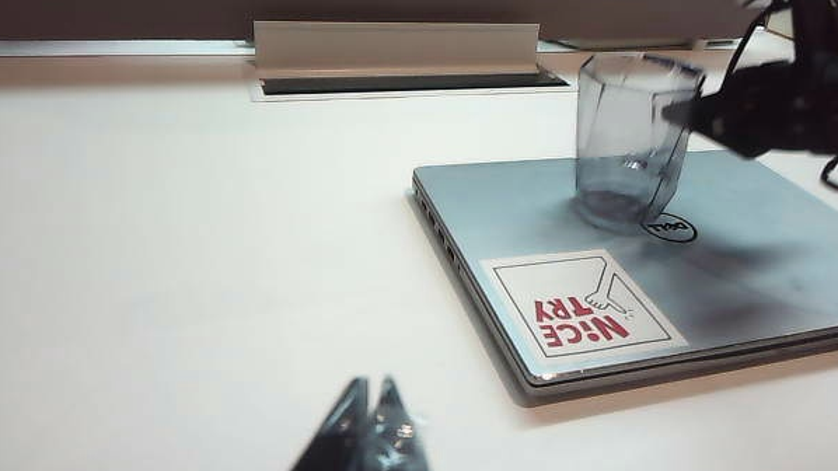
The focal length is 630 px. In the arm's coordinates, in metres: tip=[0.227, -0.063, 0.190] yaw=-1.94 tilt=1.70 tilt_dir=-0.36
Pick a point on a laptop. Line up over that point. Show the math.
Laptop: pixel (751, 272)
Where the gripper would land: below the image
Gap right in the image: about 0.225 m
Gap up in the image: about 0.288 m
Image right, in the arm's axes = (cos(yaw), sin(yaw)) = (cos(-1.94), sin(-1.94)) = (-0.361, -0.933)
Image up, in the arm's axes = (-sin(yaw), cos(yaw)) = (0.933, -0.361)
Move = gap right * image right + gap up * image up = 0.225 * (-0.361, -0.933) + 0.288 * (0.933, -0.361) = (0.187, -0.314) m
Target = tip + move = (0.227, -0.063) + (0.187, -0.314) = (0.414, -0.377) m
Distance to move = sqrt(0.187^2 + (-0.314)^2) = 0.365 m
Lined up already (within 0.02 m)? 0.365 >= 0.02, so no
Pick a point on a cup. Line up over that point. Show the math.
Cup: pixel (629, 149)
Where the gripper would land: below the image
Gap right in the image: about 0.146 m
Gap up in the image: about 0.332 m
Image right, in the arm's axes = (cos(yaw), sin(yaw)) = (cos(-1.94), sin(-1.94)) = (-0.361, -0.933)
Image up, in the arm's axes = (-sin(yaw), cos(yaw)) = (0.933, -0.361)
Move = gap right * image right + gap up * image up = 0.146 * (-0.361, -0.933) + 0.332 * (0.933, -0.361) = (0.257, -0.256) m
Target = tip + move = (0.227, -0.063) + (0.257, -0.256) = (0.484, -0.319) m
Distance to move = sqrt(0.257^2 + (-0.256)^2) = 0.363 m
Lined up already (within 0.02 m)? 0.363 >= 0.02, so no
